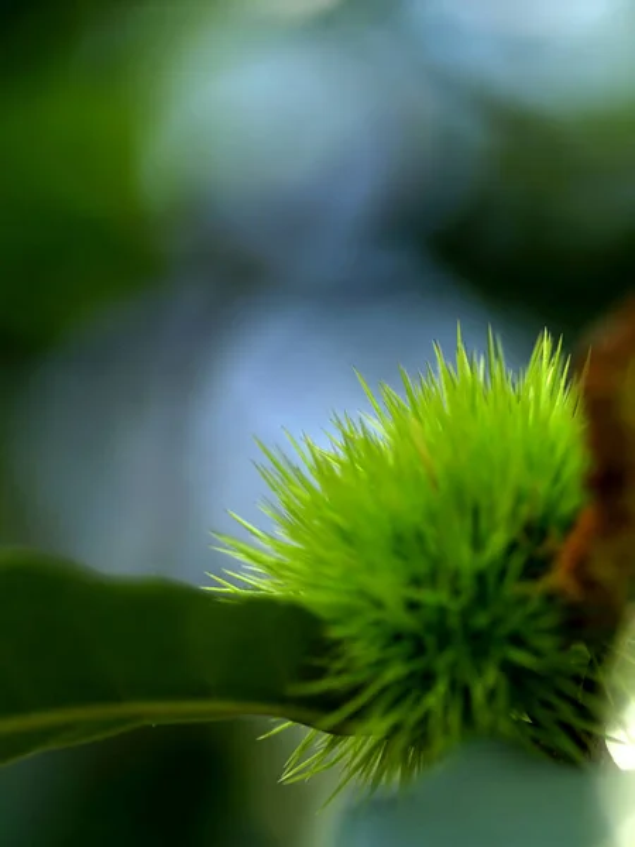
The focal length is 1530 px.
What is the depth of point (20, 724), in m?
0.184
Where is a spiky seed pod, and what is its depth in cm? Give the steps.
Pixel: (438, 562)
Opposite edges: (412, 774), (459, 333)
Apparent size = √((459 - 412)² + (774 - 333)²) = 443 px
Physical size ≈ 5.5 cm
Distance from the camera = focal length · physical size / apparent size = 1530 · 5.5 / 443 = 19.0 cm
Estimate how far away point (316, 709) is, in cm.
18.4
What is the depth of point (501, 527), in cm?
18.6
